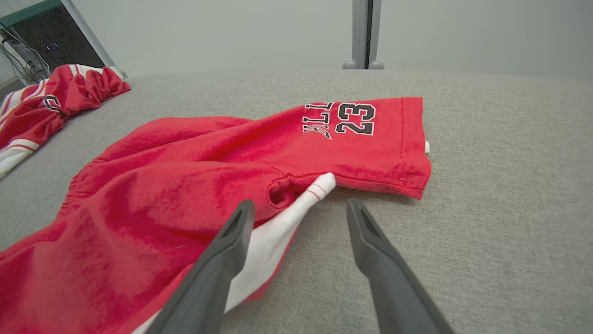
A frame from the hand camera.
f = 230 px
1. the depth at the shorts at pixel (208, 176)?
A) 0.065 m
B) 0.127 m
B)
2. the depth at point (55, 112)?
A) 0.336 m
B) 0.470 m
A)
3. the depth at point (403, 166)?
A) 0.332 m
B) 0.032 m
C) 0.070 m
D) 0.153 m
D)
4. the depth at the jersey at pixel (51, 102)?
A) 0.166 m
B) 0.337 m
B)
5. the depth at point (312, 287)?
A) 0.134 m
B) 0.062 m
A)
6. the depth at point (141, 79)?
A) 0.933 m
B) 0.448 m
B)
